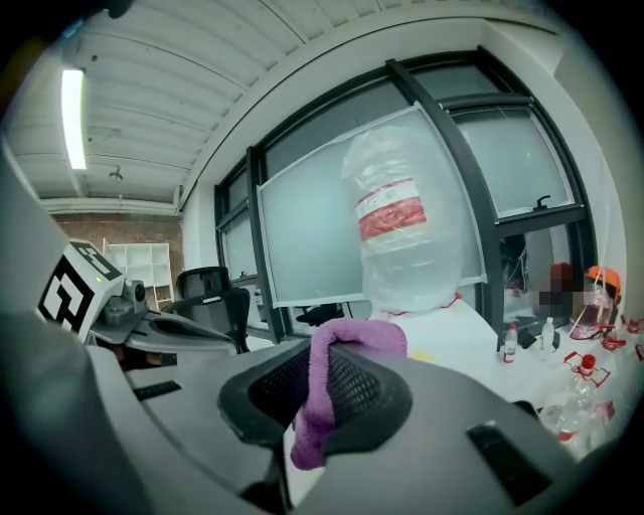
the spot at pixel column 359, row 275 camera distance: 98cm
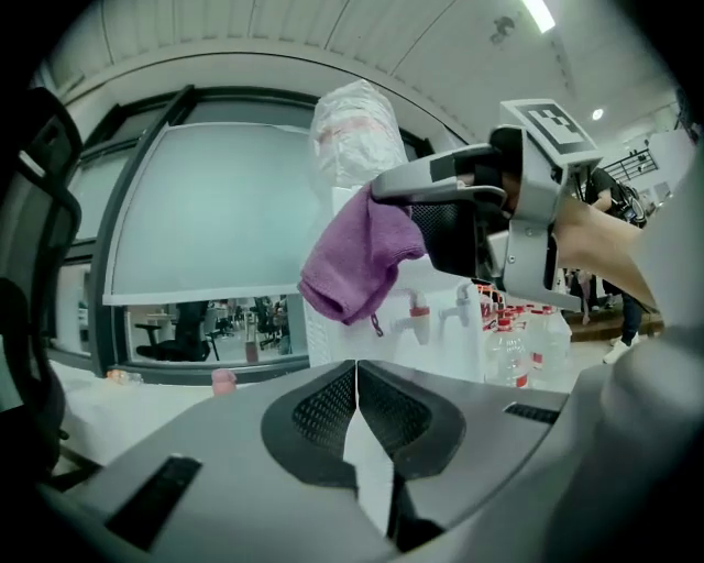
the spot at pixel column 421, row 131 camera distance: 152cm
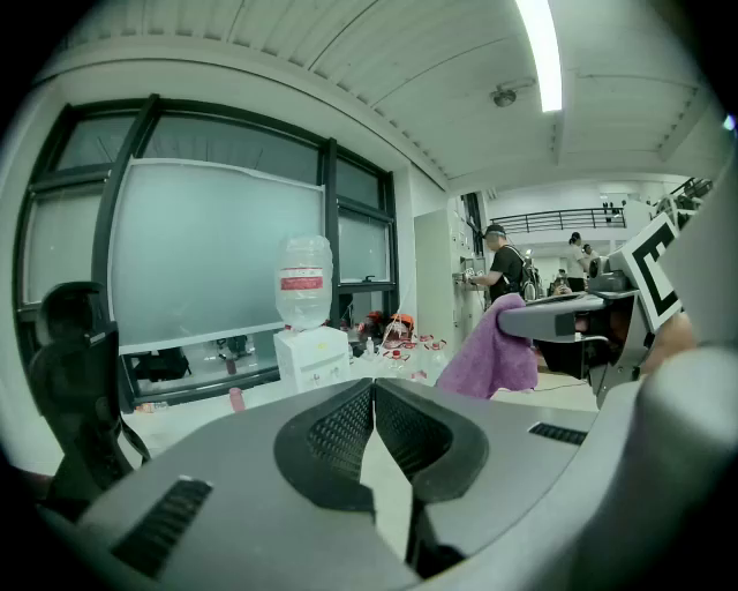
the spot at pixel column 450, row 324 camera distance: 167cm
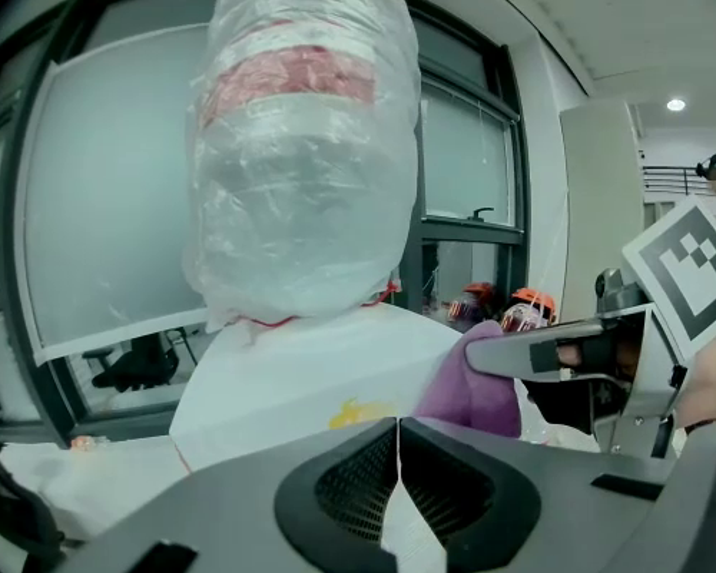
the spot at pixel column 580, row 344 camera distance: 8cm
